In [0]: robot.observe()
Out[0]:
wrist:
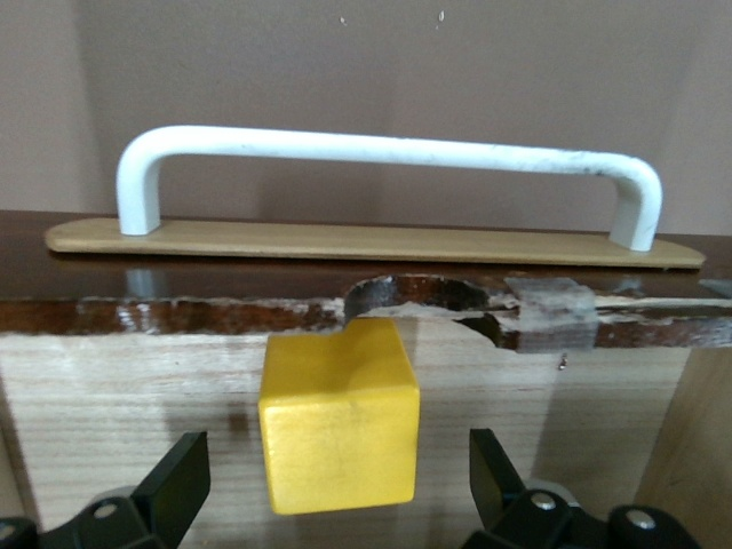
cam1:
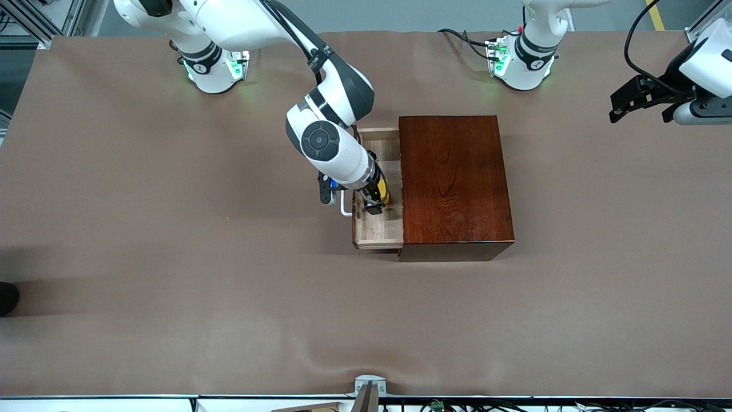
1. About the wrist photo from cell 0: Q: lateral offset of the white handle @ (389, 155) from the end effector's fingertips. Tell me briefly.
Should be 1.6 centimetres right.
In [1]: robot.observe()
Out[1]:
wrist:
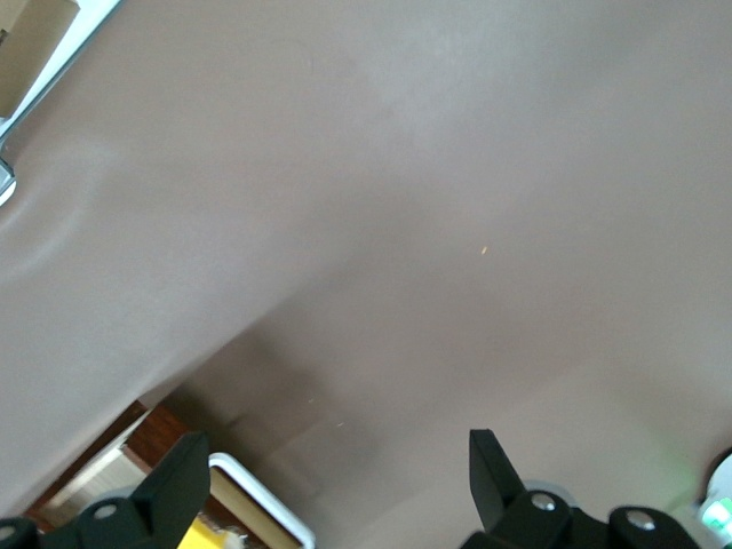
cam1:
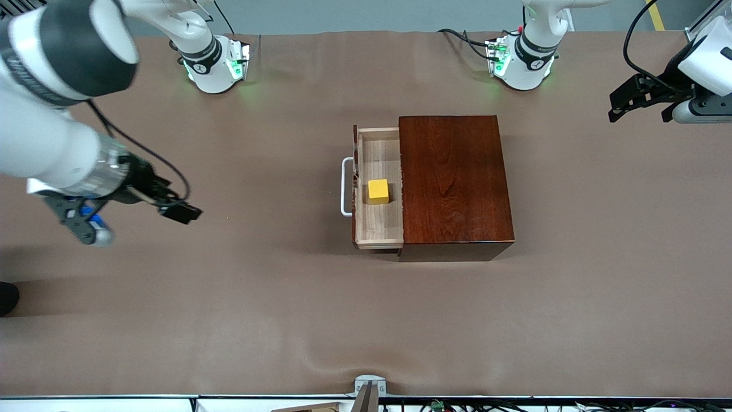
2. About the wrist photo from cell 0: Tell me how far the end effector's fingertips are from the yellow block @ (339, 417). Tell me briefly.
My estimate: 3.4 centimetres.
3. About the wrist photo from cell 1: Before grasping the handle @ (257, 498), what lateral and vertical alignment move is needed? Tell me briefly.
The move is 11.1 centimetres left and 22.6 centimetres down.
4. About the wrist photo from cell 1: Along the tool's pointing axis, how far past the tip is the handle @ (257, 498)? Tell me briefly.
30.7 centimetres forward.
